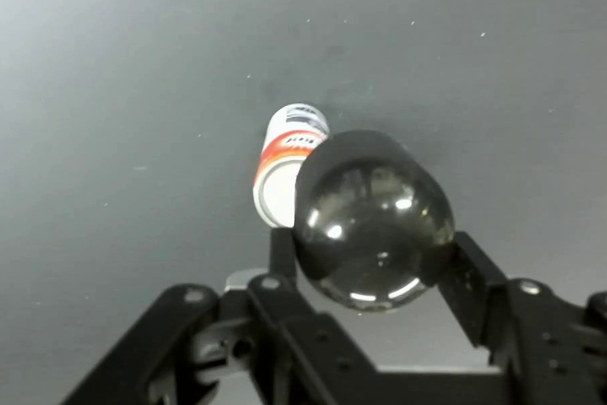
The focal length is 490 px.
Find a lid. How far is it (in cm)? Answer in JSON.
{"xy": [373, 215], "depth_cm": 14.5}
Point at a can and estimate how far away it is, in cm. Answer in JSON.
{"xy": [292, 144], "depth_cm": 30.5}
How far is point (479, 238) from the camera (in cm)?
46.7
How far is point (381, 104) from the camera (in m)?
0.418
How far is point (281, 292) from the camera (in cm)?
12.1
